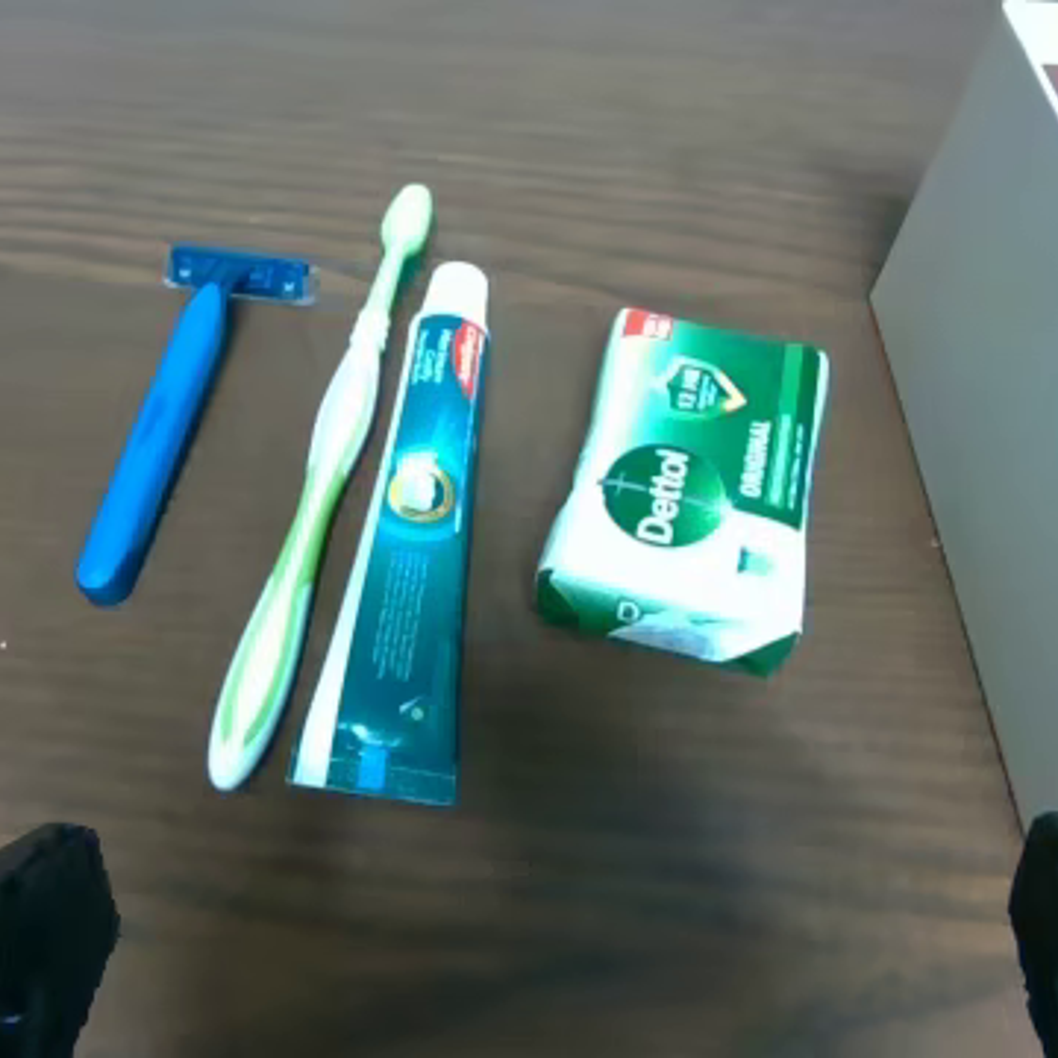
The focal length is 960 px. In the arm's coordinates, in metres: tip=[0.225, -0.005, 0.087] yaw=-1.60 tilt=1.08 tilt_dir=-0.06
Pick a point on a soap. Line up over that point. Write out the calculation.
Soap: pixel (671, 562)
Going straight down, the gripper lands at: (493, 1025)
Gap right in the picture: about 0.034 m
Gap up in the picture: about 0.085 m
Picture right, in the arm's axes = (cos(yaw), sin(yaw)) = (cos(-1.60), sin(-1.60)) = (-0.029, -1.000)
Picture up, in the arm's axes = (-sin(yaw), cos(yaw)) = (1.000, -0.029)
Move = gap right * picture right + gap up * picture up = 0.034 * (-0.029, -1.000) + 0.085 * (1.000, -0.029) = (0.084, -0.036) m
New position = tip + move = (0.225, -0.005) + (0.084, -0.036) = (0.309, -0.041) m
Distance to move = sqrt(0.084^2 + (-0.036)^2) = 0.091 m
Lined up already (within 0.02 m)? 0.091 >= 0.02, so no
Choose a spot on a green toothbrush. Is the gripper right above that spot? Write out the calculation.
Green toothbrush: pixel (254, 692)
Going straight down, the gripper lands at: (493, 1025)
Gap right in the picture: about -0.053 m
Gap up in the picture: about 0.060 m
Picture right, in the arm's axes = (cos(yaw), sin(yaw)) = (cos(-1.60), sin(-1.60)) = (-0.029, -1.000)
Picture up, in the arm's axes = (-sin(yaw), cos(yaw)) = (1.000, -0.029)
Move = gap right * picture right + gap up * picture up = -0.053 * (-0.029, -1.000) + 0.060 * (1.000, -0.029) = (0.062, 0.051) m
New position = tip + move = (0.225, -0.005) + (0.062, 0.051) = (0.287, 0.046) m
Distance to move = sqrt(0.062^2 + 0.051^2) = 0.080 m
Lined up (within 0.02 m)? 0.080 >= 0.02, so no
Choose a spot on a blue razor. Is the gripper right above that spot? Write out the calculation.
Blue razor: pixel (221, 274)
Going straight down, the gripper lands at: (493, 1025)
Gap right in the picture: about -0.086 m
Gap up in the picture: about 0.191 m
Picture right, in the arm's axes = (cos(yaw), sin(yaw)) = (cos(-1.60), sin(-1.60)) = (-0.029, -1.000)
Picture up, in the arm's axes = (-sin(yaw), cos(yaw)) = (1.000, -0.029)
Move = gap right * picture right + gap up * picture up = -0.086 * (-0.029, -1.000) + 0.191 * (1.000, -0.029) = (0.193, 0.080) m
New position = tip + move = (0.225, -0.005) + (0.193, 0.080) = (0.418, 0.075) m
Distance to move = sqrt(0.193^2 + 0.080^2) = 0.209 m
Lined up (within 0.02 m)? 0.209 >= 0.02, so no
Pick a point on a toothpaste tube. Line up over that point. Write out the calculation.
Toothpaste tube: pixel (377, 747)
Going straight down, the gripper lands at: (493, 1025)
Gap right in the picture: about -0.025 m
Gap up in the picture: about 0.049 m
Picture right, in the arm's axes = (cos(yaw), sin(yaw)) = (cos(-1.60), sin(-1.60)) = (-0.029, -1.000)
Picture up, in the arm's axes = (-sin(yaw), cos(yaw)) = (1.000, -0.029)
Move = gap right * picture right + gap up * picture up = -0.025 * (-0.029, -1.000) + 0.049 * (1.000, -0.029) = (0.050, 0.024) m
New position = tip + move = (0.225, -0.005) + (0.050, 0.024) = (0.275, 0.019) m
Distance to move = sqrt(0.050^2 + 0.024^2) = 0.055 m
Lined up already (within 0.02 m)? 0.055 >= 0.02, so no
